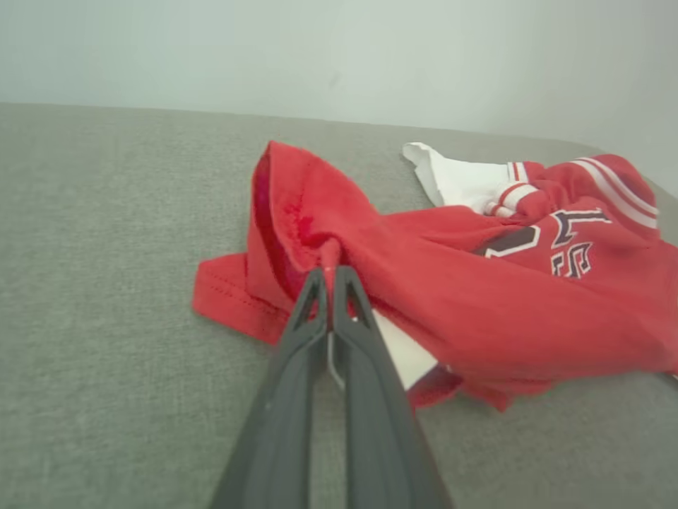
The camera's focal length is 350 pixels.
how about the spot at pixel column 224, row 310, is it farther than 12 cm from the camera
Write 1 for yes and 0 for no.
Answer: 1
From where this photo was taken, how far away is the spot at pixel column 104, row 415, in cm? Leave out the unit.
Answer: 12.1
The spot at pixel column 503, row 74 is it farther from camera than the spot at pixel column 524, row 423? Write 1 for yes and 0 for no.
Answer: 1
What's the distance from my viewpoint to the spot at pixel column 278, row 27, in cm? Leave out the unit.
Answer: 44.2
What's the z-distance of the spot at pixel column 109, row 389 from the camera, in cm? Leave out the unit.
Answer: 12.7
Looking at this photo, what's the depth of the spot at pixel column 58, row 410, in cm? Leave out the unit.
Answer: 11.8
